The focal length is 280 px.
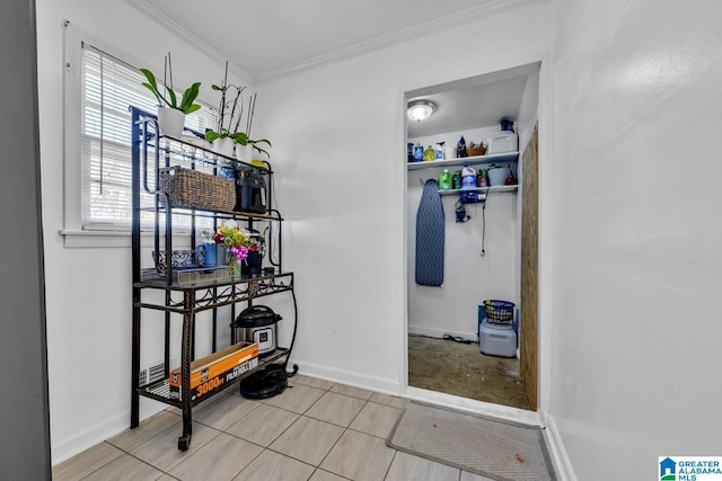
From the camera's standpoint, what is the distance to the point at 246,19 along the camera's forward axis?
6.19ft

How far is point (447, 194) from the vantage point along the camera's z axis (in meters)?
3.47

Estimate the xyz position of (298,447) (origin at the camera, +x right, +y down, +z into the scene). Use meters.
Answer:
(-0.33, 1.10, 1.49)

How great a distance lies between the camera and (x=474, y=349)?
3070 millimetres

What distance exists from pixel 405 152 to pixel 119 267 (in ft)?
6.37

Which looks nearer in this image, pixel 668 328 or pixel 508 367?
pixel 668 328

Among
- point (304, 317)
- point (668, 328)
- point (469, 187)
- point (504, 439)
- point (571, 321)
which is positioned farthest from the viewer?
point (469, 187)

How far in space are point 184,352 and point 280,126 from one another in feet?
6.10

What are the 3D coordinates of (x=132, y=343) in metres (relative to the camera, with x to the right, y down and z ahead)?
(-1.33, 0.60, 1.64)

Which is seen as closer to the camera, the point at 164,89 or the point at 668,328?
the point at 668,328

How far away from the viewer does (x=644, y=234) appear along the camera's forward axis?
2.42 feet

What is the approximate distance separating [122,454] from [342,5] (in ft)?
9.25

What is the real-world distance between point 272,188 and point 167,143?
825mm

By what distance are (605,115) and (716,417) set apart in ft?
2.93

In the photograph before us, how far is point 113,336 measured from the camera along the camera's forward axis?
158 centimetres

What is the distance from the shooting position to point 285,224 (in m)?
2.42

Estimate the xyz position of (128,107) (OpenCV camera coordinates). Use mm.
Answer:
(-1360, -777, 1646)

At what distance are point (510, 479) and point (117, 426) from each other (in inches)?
82.0

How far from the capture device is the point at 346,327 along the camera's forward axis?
2197 millimetres

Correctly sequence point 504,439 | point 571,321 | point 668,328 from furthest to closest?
1. point 504,439
2. point 571,321
3. point 668,328

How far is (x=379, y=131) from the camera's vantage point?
209 centimetres

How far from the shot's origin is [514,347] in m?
2.83

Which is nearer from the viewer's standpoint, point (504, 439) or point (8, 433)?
point (8, 433)
